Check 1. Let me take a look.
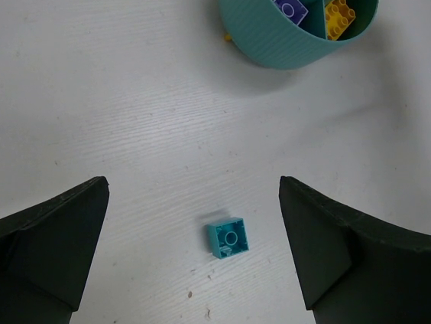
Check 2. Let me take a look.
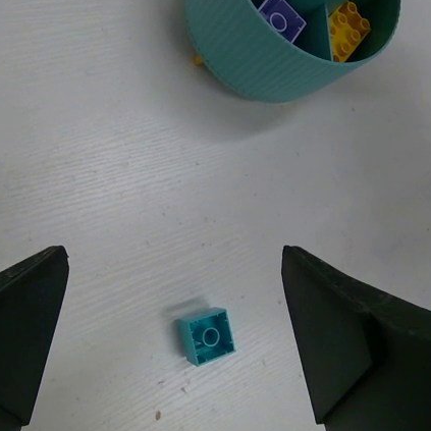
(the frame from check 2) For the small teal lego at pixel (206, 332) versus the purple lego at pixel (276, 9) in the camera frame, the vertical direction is down.
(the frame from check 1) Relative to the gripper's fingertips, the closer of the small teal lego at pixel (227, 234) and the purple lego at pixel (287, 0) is the small teal lego.
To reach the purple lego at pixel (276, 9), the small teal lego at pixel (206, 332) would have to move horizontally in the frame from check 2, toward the right.
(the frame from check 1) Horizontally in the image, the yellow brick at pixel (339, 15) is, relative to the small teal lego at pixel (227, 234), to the right.
